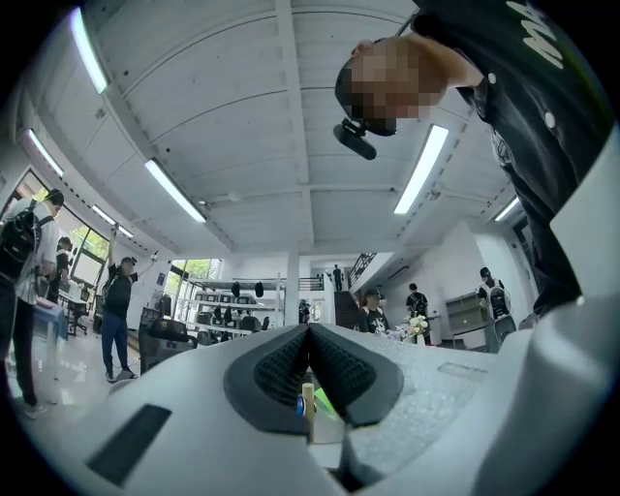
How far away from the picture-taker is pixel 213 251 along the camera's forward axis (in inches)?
139.49

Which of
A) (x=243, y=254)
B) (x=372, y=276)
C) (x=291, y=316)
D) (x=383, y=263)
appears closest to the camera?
(x=291, y=316)

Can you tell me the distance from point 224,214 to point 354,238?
274.3cm

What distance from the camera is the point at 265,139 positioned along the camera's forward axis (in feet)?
4.592

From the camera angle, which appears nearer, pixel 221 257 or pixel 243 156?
pixel 243 156

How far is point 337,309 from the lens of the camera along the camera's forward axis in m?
6.238

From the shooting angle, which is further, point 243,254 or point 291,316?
point 243,254

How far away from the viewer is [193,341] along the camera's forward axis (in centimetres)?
101.3

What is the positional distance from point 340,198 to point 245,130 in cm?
159.8

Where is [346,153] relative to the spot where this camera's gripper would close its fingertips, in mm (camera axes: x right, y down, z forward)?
(430, -1235, 1456)

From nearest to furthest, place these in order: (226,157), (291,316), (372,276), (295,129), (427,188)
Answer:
(295,129) → (226,157) → (427,188) → (291,316) → (372,276)

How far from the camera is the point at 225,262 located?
7.196 m

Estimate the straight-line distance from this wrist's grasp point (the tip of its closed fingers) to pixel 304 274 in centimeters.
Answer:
782.7

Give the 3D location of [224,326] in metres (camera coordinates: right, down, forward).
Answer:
(-1.533, 1.361, 2.248)

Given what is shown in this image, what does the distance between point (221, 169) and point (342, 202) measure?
73.80 inches

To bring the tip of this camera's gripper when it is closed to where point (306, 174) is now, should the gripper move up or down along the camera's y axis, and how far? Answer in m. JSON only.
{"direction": "up", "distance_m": 0.966}

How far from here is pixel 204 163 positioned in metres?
1.541

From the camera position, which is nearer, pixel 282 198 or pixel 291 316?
pixel 282 198

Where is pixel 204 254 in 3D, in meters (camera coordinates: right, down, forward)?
(-2.882, 0.090, 3.545)

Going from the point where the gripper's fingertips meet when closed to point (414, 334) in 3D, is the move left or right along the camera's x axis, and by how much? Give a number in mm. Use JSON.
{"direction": "right", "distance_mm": 949}

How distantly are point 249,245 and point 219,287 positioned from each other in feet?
3.920

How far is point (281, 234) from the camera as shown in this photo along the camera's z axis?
3097mm

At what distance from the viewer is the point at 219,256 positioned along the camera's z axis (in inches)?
139.21

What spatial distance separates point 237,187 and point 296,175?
35.55 inches

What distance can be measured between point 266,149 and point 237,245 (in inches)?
101.35

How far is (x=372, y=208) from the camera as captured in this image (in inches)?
94.58

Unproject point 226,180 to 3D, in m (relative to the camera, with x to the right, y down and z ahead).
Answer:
(-1.206, -1.015, 1.837)
